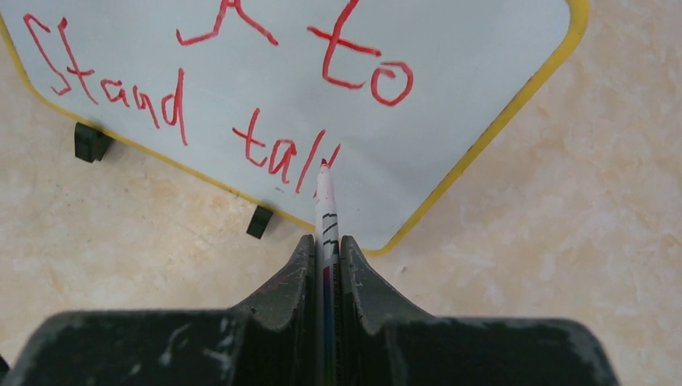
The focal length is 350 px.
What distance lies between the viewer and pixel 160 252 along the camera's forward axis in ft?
0.951

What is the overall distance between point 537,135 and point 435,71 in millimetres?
210

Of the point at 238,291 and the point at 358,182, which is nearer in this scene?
the point at 358,182

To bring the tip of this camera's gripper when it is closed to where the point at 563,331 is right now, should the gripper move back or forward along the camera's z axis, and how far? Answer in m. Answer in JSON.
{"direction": "back", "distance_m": 0.115}

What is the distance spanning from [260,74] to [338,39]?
2.04 inches

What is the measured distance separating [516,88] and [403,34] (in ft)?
0.186

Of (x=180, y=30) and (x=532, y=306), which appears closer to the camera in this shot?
(x=180, y=30)

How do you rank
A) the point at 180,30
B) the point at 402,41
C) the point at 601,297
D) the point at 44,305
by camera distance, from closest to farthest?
the point at 402,41 → the point at 180,30 → the point at 44,305 → the point at 601,297

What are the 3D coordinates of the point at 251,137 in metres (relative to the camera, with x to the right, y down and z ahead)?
(-0.059, -0.038, 0.228)

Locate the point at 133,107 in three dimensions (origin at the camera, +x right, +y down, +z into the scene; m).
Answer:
(-0.145, -0.061, 0.239)

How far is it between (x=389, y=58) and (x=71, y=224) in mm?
289

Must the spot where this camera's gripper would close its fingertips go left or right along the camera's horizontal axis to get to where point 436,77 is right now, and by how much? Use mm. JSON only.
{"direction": "right", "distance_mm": 49}

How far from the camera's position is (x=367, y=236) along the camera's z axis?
0.265 m

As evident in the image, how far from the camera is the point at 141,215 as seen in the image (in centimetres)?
29.0

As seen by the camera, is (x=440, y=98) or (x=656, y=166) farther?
(x=656, y=166)

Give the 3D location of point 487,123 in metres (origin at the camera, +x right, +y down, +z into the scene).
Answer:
(0.073, -0.036, 0.172)

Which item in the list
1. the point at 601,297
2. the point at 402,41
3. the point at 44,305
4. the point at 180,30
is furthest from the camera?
the point at 601,297

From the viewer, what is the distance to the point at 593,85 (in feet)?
1.074

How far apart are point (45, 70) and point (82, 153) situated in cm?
6.0

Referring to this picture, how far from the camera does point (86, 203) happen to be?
28.7cm

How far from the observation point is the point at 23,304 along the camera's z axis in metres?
0.280

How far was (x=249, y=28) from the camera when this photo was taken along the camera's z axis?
175mm

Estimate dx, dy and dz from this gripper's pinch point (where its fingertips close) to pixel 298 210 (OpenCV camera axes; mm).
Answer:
(-29, -9, 118)

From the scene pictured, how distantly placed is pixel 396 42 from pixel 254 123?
10.3 centimetres

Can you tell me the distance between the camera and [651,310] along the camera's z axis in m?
0.323

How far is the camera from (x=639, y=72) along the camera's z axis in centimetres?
33.2

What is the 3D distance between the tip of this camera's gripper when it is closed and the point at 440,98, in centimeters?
8.9
